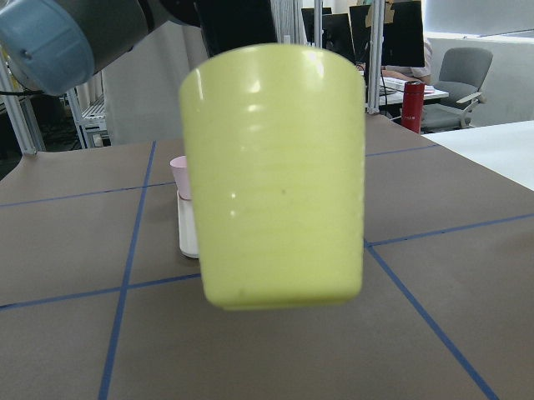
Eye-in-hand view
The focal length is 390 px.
<question>Grasp planning: width of the cup located at (273, 204) in metres?</question>
<answer>0.077</answer>
